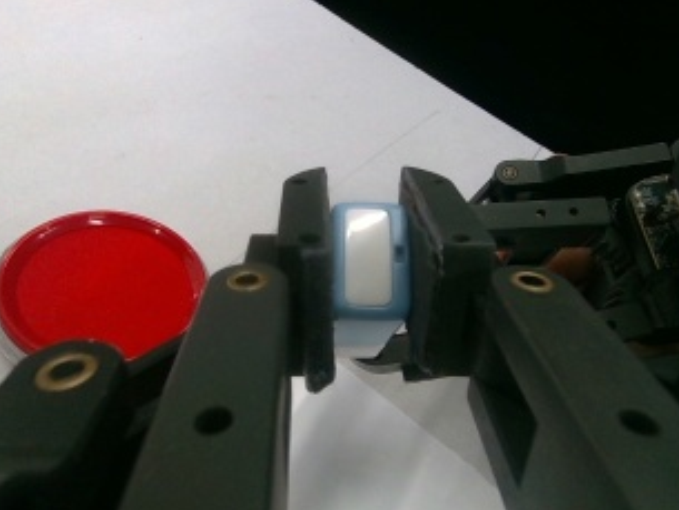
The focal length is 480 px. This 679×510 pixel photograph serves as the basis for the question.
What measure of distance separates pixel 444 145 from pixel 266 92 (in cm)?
14.7

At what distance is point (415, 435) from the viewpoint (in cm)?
20.6

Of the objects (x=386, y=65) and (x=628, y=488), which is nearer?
(x=628, y=488)

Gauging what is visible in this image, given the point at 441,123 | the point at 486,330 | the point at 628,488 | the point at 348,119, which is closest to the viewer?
the point at 628,488

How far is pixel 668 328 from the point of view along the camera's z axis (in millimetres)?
137

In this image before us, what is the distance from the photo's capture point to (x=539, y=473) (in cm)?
6.3

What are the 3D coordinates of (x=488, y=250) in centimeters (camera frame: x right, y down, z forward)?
(2.6, -0.1, 8.5)

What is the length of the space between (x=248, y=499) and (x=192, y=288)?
0.529 ft

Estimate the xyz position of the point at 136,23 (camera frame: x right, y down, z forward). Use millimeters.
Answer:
(-145, -166, 342)

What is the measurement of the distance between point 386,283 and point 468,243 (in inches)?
0.88

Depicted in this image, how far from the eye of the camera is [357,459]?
0.189 m

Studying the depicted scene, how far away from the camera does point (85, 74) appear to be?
28.3cm

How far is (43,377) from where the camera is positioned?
0.059 m

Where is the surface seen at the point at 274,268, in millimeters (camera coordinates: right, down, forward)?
(-11, 2, 84)

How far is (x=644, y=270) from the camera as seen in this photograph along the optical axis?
14.6 cm

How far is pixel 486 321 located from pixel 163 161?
8.77 inches

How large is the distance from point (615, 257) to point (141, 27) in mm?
336

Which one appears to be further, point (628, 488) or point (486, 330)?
point (486, 330)

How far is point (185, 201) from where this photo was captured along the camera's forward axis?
246 millimetres

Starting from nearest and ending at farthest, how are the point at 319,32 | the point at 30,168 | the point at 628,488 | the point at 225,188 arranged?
1. the point at 628,488
2. the point at 30,168
3. the point at 225,188
4. the point at 319,32

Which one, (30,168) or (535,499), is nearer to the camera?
(535,499)

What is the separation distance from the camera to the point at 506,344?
0.242 feet

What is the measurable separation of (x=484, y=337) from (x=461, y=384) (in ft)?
0.528
